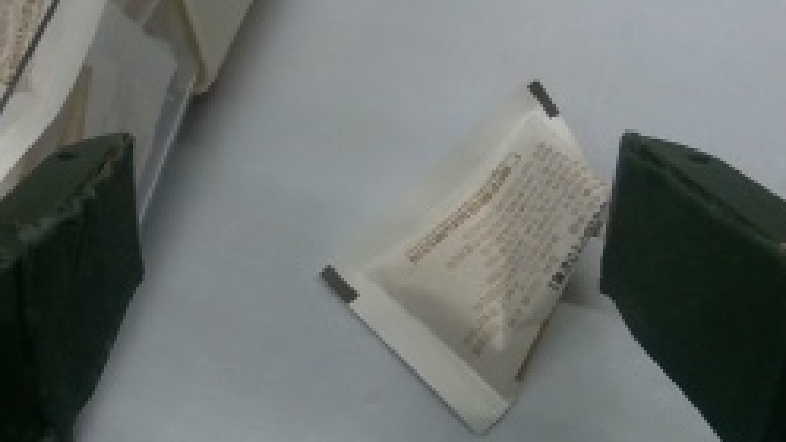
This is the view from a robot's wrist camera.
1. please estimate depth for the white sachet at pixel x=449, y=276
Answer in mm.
Roughly 148 millimetres from the viewpoint.
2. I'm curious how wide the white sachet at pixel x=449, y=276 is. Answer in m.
I'd put it at 0.055 metres.
